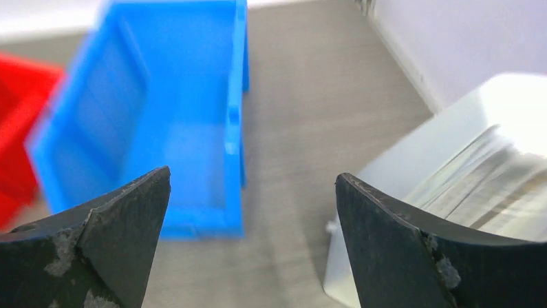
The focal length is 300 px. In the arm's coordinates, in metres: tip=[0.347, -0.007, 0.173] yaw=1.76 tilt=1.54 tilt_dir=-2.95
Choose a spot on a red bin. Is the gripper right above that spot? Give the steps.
Red bin: at (9, 83)
Where the gripper would land: (264, 263)
Error right in the image: about -0.293 m
Error up in the image: about 0.186 m
Image right, in the arm's axes = (cos(yaw), sin(yaw)) = (cos(1.76), sin(1.76)) = (-0.188, 0.982)
Image up, in the arm's axes = (-sin(yaw), cos(yaw)) = (-0.982, -0.188)
Move = error right * image right + error up * image up = -0.293 * (-0.188, 0.982) + 0.186 * (-0.982, -0.188) = (-0.128, -0.323) m
Target = tip + move = (0.347, -0.007) + (-0.128, -0.323) = (0.219, -0.330) m
Length of the move = sqrt((-0.128)^2 + (-0.323)^2) = 0.347 m
Lined up (within 0.02 m)? 0.347 >= 0.02, so no
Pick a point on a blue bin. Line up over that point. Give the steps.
Blue bin: at (144, 114)
Where the gripper would land: (264, 263)
Error right in the image: about -0.144 m
Error up in the image: about 0.172 m
Image right, in the arm's axes = (cos(yaw), sin(yaw)) = (cos(1.76), sin(1.76)) = (-0.188, 0.982)
Image up, in the arm's axes = (-sin(yaw), cos(yaw)) = (-0.982, -0.188)
Move = error right * image right + error up * image up = -0.144 * (-0.188, 0.982) + 0.172 * (-0.982, -0.188) = (-0.142, -0.174) m
Target = tip + move = (0.347, -0.007) + (-0.142, -0.174) = (0.205, -0.181) m
Length of the move = sqrt((-0.142)^2 + (-0.174)^2) = 0.225 m
Already lined up (within 0.02 m)? 0.225 >= 0.02, so no
